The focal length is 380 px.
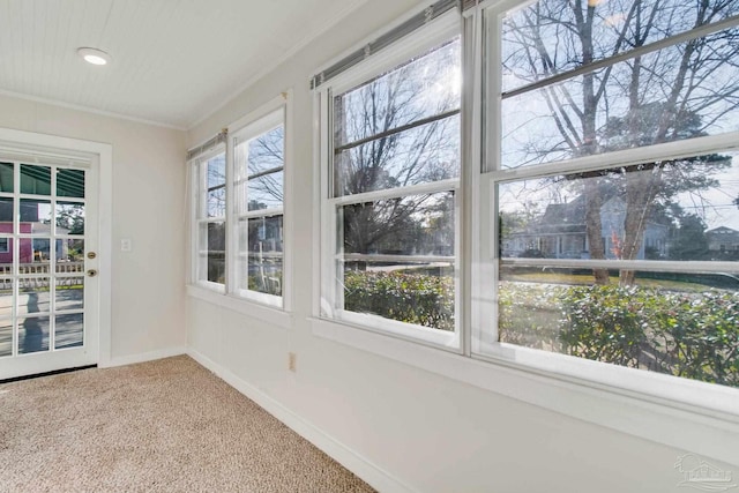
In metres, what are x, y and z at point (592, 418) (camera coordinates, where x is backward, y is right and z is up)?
(-1.12, 0.65, -0.50)

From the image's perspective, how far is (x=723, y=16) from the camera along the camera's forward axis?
980mm

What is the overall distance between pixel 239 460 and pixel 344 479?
23.2 inches

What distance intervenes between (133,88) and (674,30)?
3294 mm

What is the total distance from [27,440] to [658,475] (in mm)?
3032

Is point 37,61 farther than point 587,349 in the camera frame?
Yes

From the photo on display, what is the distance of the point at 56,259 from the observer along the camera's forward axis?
11.0 feet

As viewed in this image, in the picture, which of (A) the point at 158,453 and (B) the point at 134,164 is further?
(B) the point at 134,164

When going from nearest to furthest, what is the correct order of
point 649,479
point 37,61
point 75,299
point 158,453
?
1. point 649,479
2. point 158,453
3. point 37,61
4. point 75,299

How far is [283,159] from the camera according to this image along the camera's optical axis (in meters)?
2.54

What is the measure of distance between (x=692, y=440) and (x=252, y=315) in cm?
244

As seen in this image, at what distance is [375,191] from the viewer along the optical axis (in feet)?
6.24

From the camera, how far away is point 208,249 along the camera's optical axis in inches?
143

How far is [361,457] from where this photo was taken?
1.88 metres

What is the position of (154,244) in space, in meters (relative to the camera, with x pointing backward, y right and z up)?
(-3.74, -2.10, 0.02)

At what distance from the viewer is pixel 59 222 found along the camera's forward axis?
336 centimetres

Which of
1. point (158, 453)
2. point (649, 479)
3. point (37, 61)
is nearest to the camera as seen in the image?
point (649, 479)

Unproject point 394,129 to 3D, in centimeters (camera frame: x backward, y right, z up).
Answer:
(-183, 12, 56)

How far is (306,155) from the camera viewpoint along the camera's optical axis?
2.26 meters

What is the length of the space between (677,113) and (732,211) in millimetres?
294

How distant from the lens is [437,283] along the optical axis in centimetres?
163

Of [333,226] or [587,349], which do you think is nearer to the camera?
[587,349]

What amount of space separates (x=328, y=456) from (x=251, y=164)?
2.11m
